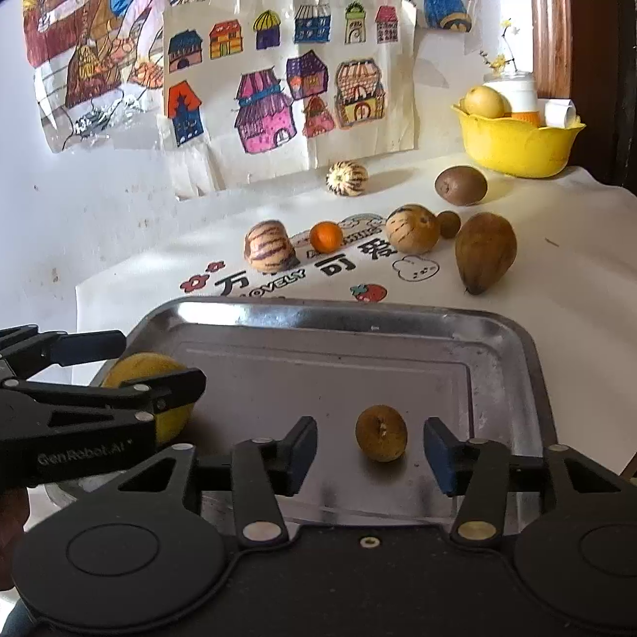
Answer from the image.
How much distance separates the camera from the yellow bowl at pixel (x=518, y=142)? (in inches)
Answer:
16.5 inches
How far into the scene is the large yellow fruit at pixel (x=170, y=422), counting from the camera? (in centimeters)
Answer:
17.8 centimeters
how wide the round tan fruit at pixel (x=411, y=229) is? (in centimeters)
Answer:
4.9 centimeters
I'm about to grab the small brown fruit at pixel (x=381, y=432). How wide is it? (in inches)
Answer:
1.0 inches
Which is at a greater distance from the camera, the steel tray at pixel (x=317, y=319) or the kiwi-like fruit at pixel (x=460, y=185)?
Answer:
The kiwi-like fruit
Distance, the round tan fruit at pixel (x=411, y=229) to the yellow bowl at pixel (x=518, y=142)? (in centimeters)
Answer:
26.1 centimeters
